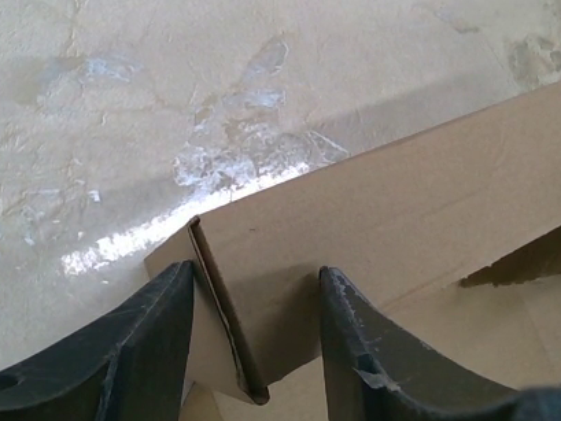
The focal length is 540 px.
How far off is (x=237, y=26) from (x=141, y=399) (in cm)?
20.7

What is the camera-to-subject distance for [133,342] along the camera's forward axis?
3.59 inches

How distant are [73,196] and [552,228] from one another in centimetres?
18.3

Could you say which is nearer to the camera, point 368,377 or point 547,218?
point 368,377

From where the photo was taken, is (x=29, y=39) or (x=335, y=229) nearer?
(x=335, y=229)

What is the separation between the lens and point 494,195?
17.9 cm

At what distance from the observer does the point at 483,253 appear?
0.174 meters

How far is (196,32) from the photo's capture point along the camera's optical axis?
0.251 m

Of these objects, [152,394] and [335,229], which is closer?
[152,394]

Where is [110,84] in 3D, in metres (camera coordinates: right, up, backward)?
(-0.074, 0.055, -0.232)

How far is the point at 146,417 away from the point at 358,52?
0.232m

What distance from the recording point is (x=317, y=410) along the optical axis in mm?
234

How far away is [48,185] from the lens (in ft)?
0.706

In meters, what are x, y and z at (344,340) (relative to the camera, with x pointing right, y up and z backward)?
(0.011, -0.022, -0.093)

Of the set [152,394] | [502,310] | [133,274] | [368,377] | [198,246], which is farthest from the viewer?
[502,310]

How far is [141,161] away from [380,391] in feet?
0.600

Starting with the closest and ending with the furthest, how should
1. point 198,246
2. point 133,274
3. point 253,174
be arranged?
point 198,246, point 133,274, point 253,174

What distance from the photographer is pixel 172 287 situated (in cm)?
12.3

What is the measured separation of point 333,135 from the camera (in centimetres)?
26.6

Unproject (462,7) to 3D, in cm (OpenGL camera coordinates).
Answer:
(11.0, 12.2, -31.5)

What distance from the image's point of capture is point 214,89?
0.248 m

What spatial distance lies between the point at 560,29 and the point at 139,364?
0.358m

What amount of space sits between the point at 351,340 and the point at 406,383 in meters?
0.021
